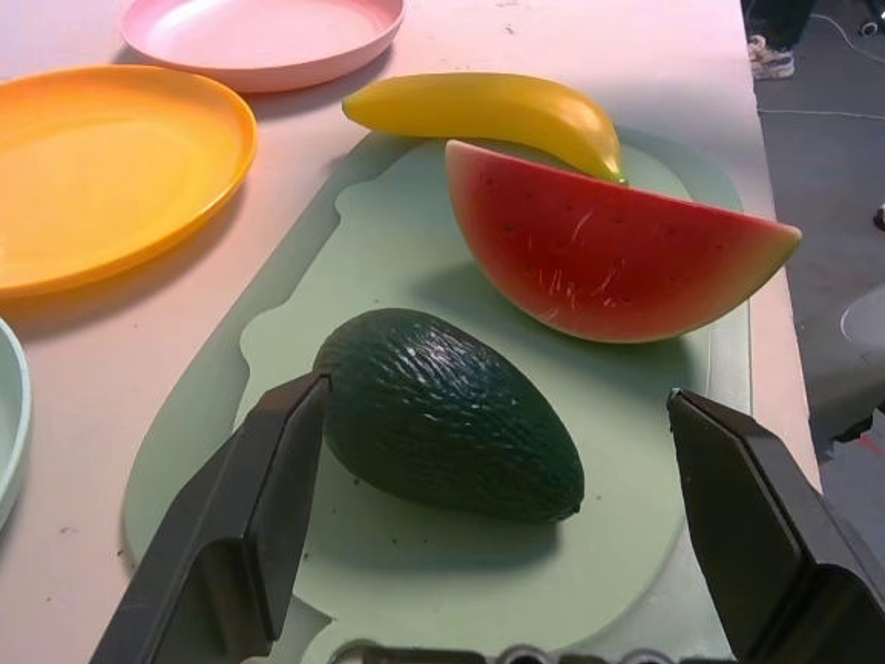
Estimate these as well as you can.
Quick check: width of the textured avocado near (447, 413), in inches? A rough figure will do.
2 inches
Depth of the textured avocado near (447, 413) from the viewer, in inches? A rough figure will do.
6 inches
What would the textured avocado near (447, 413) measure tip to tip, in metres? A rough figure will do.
0.09 metres
